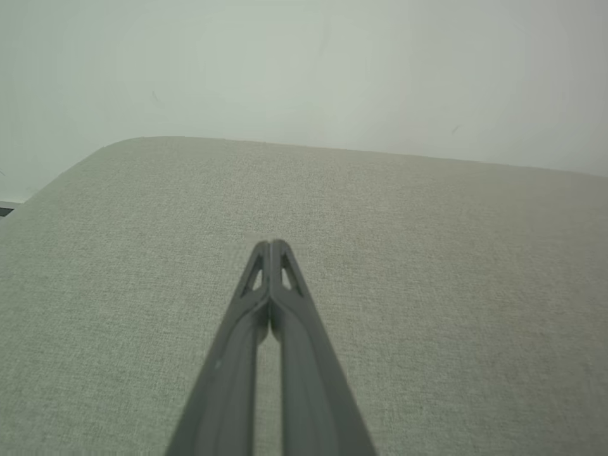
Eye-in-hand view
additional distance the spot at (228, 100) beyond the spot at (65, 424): 46 centimeters
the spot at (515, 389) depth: 19 centimeters
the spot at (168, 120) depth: 62 centimeters
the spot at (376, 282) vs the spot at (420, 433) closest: the spot at (420, 433)
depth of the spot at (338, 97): 61 centimeters
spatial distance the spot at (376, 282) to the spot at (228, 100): 51 centimeters
